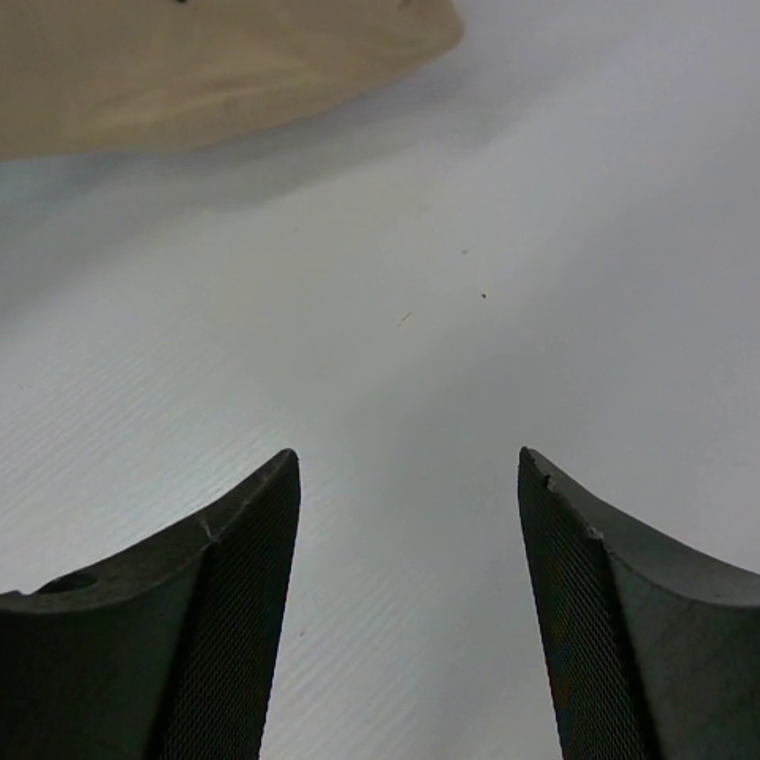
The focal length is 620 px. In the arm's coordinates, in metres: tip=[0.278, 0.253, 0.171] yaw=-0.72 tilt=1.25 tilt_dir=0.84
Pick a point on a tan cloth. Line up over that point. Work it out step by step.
Tan cloth: at (26, 78)
Spot straight below the gripper: (403, 549)
Error right in the image ≈ -0.163 m
Error up in the image ≈ 0.186 m
Image right, in the arm's axes = (cos(yaw), sin(yaw)) = (cos(-0.72), sin(-0.72)) = (0.752, -0.659)
Image up, in the arm's axes = (-sin(yaw), cos(yaw)) = (0.659, 0.752)
Move = error right × image right + error up × image up = -0.163 × (0.752, -0.659) + 0.186 × (0.659, 0.752) = (0.000, 0.247) m
Goal = tip + move = (0.278, 0.253) + (0.000, 0.247) = (0.278, 0.500) m
Distance to move = √(0.000² + 0.247²) = 0.247 m
Already lined up (within 0.02 m)? 0.247 ≥ 0.02, so no
